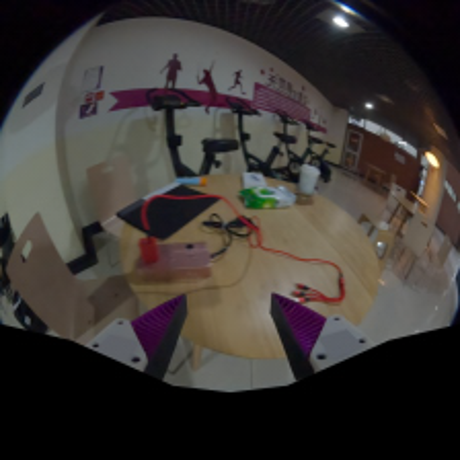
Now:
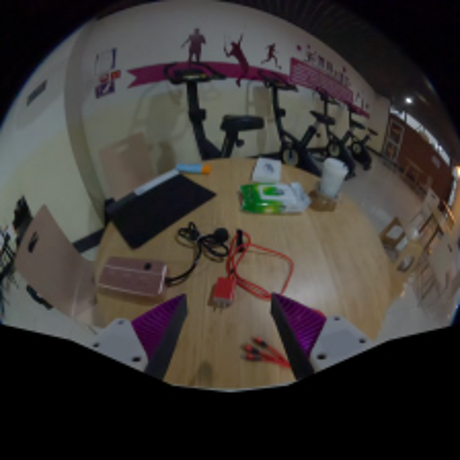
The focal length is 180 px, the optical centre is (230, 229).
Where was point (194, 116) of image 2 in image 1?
[170, 141]
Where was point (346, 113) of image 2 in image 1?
[304, 132]
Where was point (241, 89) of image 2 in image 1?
[209, 116]
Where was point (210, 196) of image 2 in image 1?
[216, 199]
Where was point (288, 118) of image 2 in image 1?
[252, 141]
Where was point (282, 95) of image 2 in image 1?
[246, 120]
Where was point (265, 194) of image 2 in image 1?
[262, 194]
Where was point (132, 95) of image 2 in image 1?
[112, 119]
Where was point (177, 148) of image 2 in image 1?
[151, 175]
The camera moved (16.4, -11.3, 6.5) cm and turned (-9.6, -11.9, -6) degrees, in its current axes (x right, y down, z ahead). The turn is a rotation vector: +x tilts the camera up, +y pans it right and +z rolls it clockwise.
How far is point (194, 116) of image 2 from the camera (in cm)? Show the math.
Same point in image 1: (170, 141)
Lens distortion: too large to triangulate
Depth: about 127.1 cm
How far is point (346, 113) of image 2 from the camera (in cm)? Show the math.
Same point in image 1: (304, 132)
Lens distortion: too large to triangulate
Depth: about 294.8 cm
